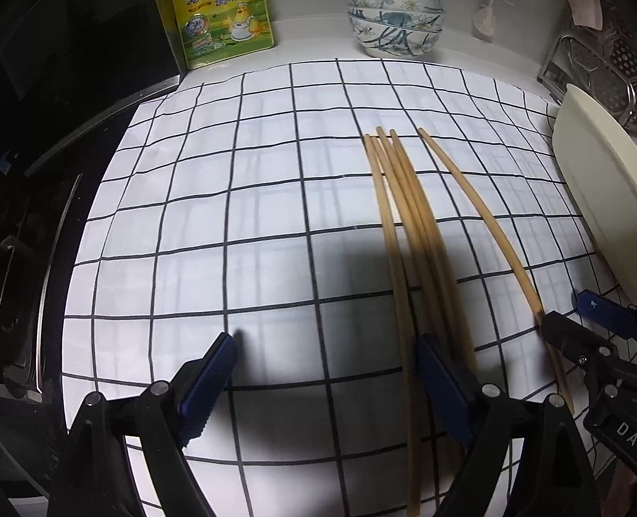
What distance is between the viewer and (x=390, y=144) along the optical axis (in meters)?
0.172

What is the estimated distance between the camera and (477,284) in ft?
0.419

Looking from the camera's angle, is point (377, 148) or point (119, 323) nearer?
point (119, 323)

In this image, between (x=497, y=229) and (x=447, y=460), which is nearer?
(x=447, y=460)

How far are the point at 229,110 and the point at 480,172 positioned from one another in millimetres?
216

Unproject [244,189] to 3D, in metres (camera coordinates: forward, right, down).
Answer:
(0.158, -0.048, -0.045)

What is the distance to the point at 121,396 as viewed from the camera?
10.3 centimetres

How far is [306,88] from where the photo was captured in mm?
203

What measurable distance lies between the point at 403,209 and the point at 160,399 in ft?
0.494

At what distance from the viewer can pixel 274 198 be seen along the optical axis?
0.507 ft

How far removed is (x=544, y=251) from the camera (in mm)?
136

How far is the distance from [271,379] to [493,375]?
0.382 ft

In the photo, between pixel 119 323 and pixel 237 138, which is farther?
pixel 237 138

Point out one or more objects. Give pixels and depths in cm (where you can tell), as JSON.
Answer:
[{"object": "single chopstick", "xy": [486, 220], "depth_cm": 14.6}, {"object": "cream oval tray", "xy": [599, 186]}, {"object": "metal rack", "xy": [609, 68]}, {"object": "yellow seasoning pouch", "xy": [223, 21]}]

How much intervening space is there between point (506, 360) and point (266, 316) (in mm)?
134

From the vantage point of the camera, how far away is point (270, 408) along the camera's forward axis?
0.347 ft

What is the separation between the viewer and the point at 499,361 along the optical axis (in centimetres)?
10.8

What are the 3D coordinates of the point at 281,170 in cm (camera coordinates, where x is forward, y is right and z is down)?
(16.4, -2.5, -5.8)
